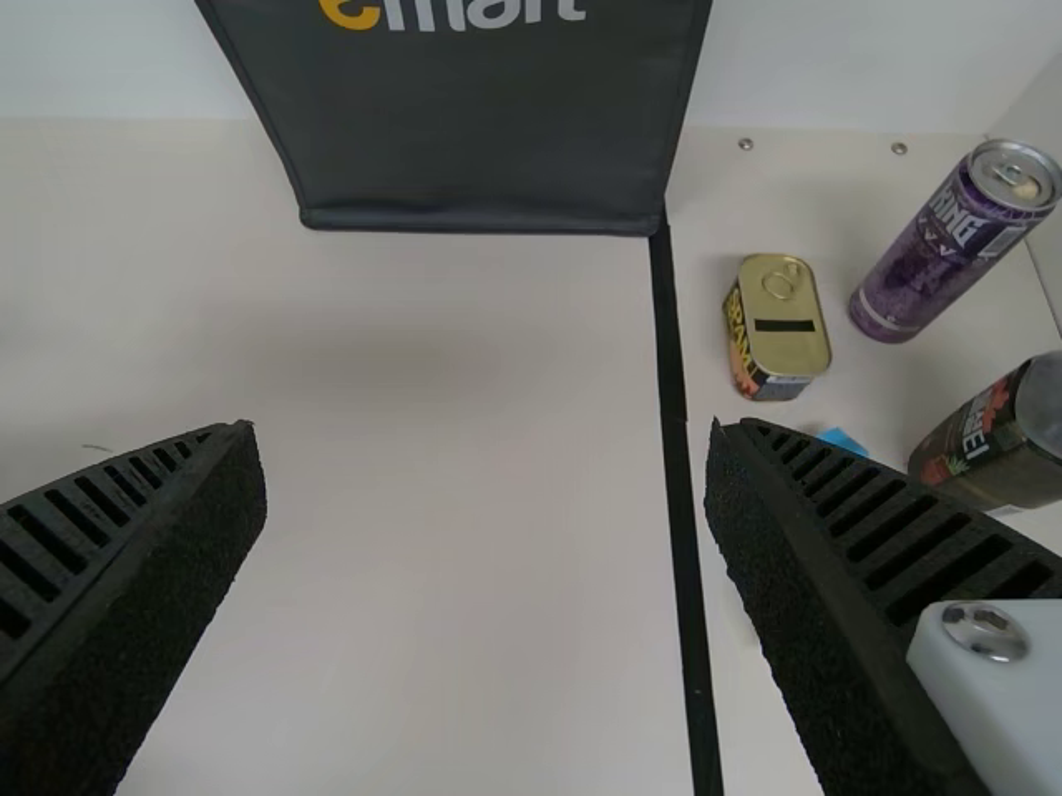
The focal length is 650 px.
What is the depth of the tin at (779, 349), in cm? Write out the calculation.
Physical span ≈ 11.0 cm
Edge pixels: (767, 254), (786, 401)
Apparent span = √((786 − 767)² + (401 − 254)²) = 148 px
Distance = focal length × physical span / apparent span = 650 × 11.0 / 148 = 48.3 cm
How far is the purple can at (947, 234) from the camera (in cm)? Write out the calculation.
Physical span ≈ 5.6 cm
Edge pixels: (923, 208), (983, 273)
Apparent span = √((983 − 923)² + (273 − 208)²) = 88 px
Distance = focal length × physical span / apparent span = 650 × 5.6 / 88 = 41.4 cm
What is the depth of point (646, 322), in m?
0.509
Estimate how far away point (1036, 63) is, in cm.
54.0
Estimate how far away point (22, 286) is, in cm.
51.4
